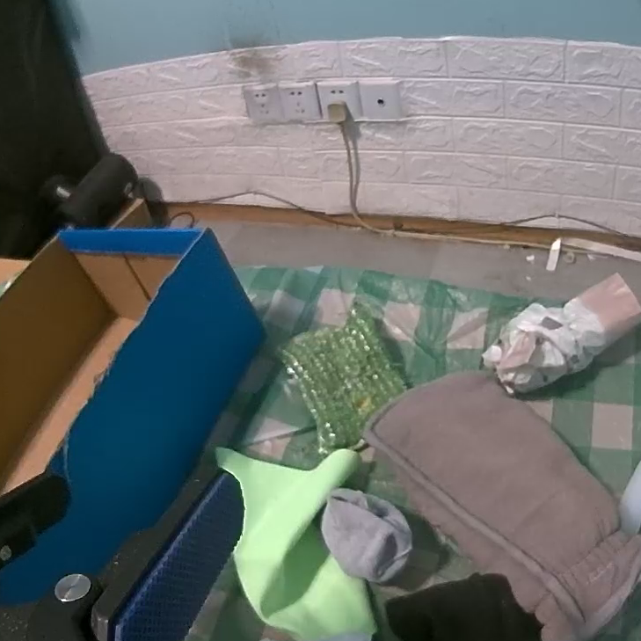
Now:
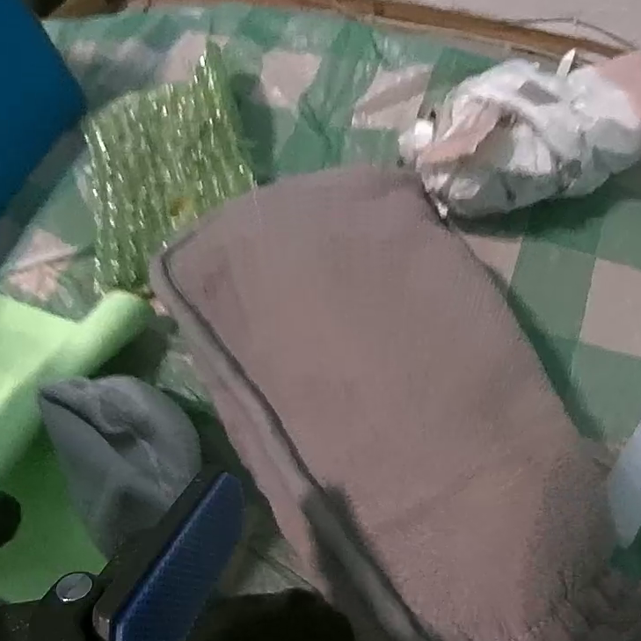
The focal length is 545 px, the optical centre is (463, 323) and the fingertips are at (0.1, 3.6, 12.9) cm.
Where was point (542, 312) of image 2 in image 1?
[569, 435]
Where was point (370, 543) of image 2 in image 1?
[512, 537]
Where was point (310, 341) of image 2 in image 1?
[466, 458]
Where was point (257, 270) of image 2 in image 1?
[426, 429]
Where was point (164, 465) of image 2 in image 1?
[401, 525]
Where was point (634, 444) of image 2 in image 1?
[628, 490]
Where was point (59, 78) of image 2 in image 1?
[252, 322]
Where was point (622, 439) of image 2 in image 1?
[622, 490]
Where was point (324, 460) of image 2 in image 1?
[482, 508]
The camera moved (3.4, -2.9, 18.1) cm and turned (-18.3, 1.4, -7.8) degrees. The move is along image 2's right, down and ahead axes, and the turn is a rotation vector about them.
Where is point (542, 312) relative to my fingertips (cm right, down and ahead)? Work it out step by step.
Same point in image 1: (569, 435)
Lens distortion: too large to triangulate
Depth ≈ 20.2 cm
Right of the camera = (x - centre x) * depth / focal length = (542 - 463) * 20.2 / 545 = 2.9 cm
Down from the camera = (y - centre y) * depth / focal length = (312 - 323) * 20.2 / 545 = -0.4 cm
Offset = (right, down, depth) - fingertips = (2.9, -0.4, 20.2) - (0.1, 3.6, 12.9) = (2.8, -4.0, 7.3) cm
Between the fingers? no
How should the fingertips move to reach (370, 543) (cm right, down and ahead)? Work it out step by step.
Same point in image 1: (512, 537)
Lens distortion: large, but it mostly cancels out here
Corrected for the turn = (512, 537) rotated by (18.3, -1.4, 7.8) degrees = (480, 357)
Parallax in y = 357 - 543 = -186 px
Pixels from centre = 357 - 323 = 34 px
Depth = (focal length * move down - pixels from centre * move ahead) / parallax = (545 * (-2.9) - 34 * 18.1) / (-186) = (-1580.5 - 615.4) / (-186) = -2195.9 / (-186) = 11.8 cm
Right of the camera ≈ -2.1 cm
Down from the camera ≈ 5.1 cm
Offset = (right, down, depth) - fingertips = (-2.1, 5.1, 11.8) - (0.1, 3.6, 12.9) = (-2.2, 1.5, -1.1) cm
Between the fingers? maybe
